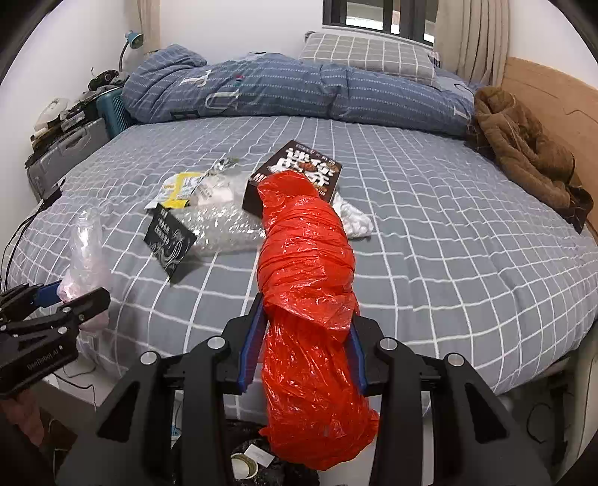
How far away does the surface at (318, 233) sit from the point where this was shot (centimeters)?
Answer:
It's about 12.2 cm away.
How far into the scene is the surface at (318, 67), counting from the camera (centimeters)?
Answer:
Approximately 65.7 cm.
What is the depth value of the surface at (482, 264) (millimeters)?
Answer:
It's roughly 256 mm from the lens.
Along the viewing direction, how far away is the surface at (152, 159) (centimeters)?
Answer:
Around 47.8 cm.
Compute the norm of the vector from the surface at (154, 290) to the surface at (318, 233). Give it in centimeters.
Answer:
Just about 19.8 cm.
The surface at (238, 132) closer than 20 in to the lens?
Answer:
No.
